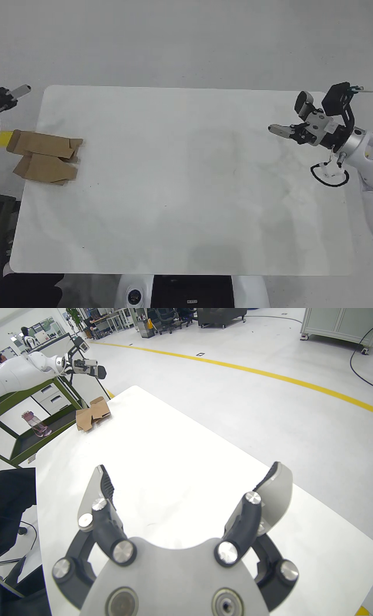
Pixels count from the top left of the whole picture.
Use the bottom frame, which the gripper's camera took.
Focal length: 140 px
Give the depth of the spot at pixel x=309, y=566 relative to the camera.
1: 0.212 metres
2: 0.360 metres
1: 0.212 metres
Check: the spot at pixel x=281, y=477 nearer than 0.06 metres to camera?
1: No
2: Yes
1: No
Quick one: depth of the pink bottle seen at x=34, y=424?
1: 0.405 metres
2: 1.617 metres
3: 0.202 metres
4: 0.809 metres
4: 0.809 metres
Determine whether the carton seen at x=93, y=417 is positioned at a distance of less than 1.5 metres from the camera.
1: Yes
2: No
1: Yes
